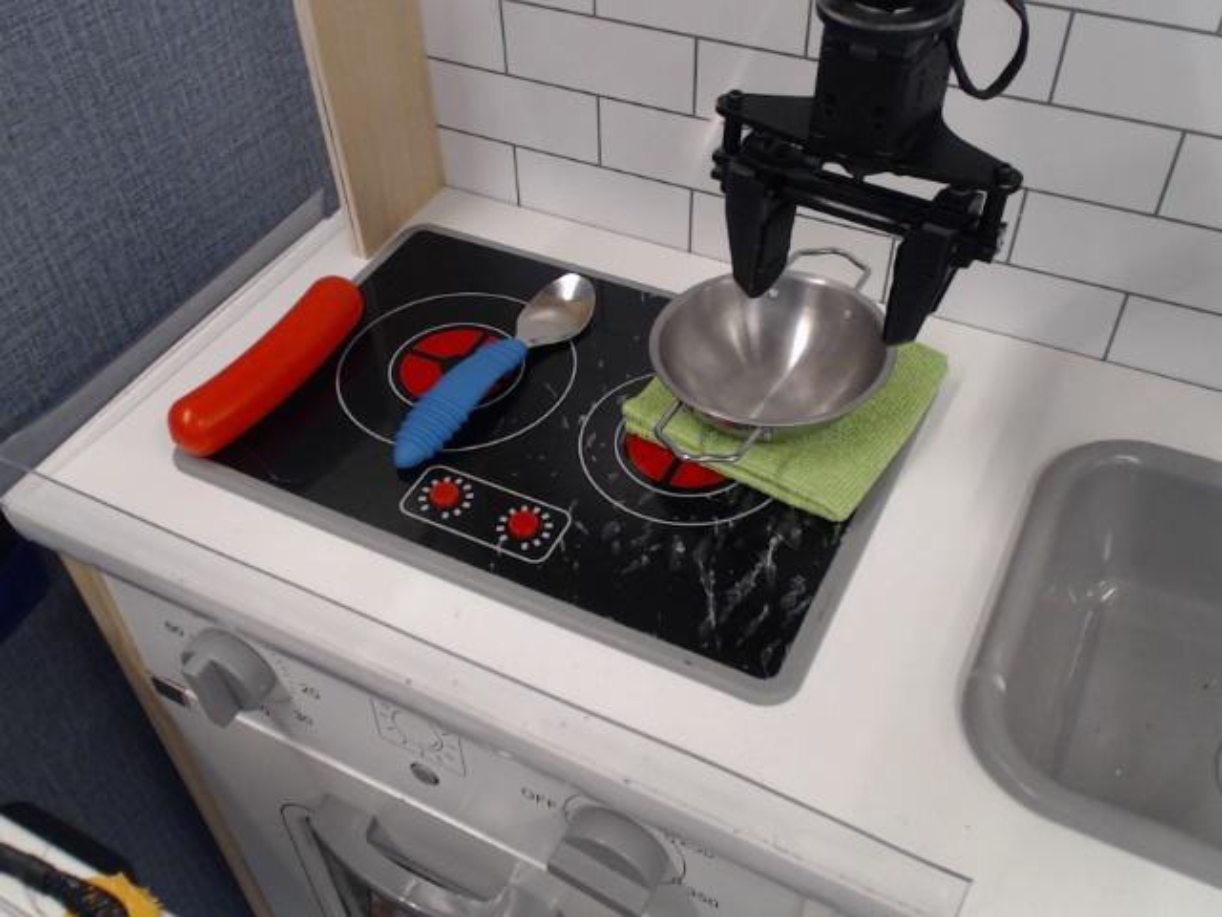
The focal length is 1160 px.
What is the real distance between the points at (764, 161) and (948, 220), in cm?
6.5
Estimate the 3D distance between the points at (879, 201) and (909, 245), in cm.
2.0
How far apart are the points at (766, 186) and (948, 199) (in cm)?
5.9
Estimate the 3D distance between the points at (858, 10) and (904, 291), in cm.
9.1
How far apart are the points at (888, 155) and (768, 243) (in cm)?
6.3
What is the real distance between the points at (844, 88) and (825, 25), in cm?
2.2
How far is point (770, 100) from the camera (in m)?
0.389
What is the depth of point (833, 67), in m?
0.350
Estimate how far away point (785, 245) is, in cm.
42.6
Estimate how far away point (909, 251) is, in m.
0.369
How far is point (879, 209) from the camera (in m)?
0.377
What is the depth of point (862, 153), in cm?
36.2
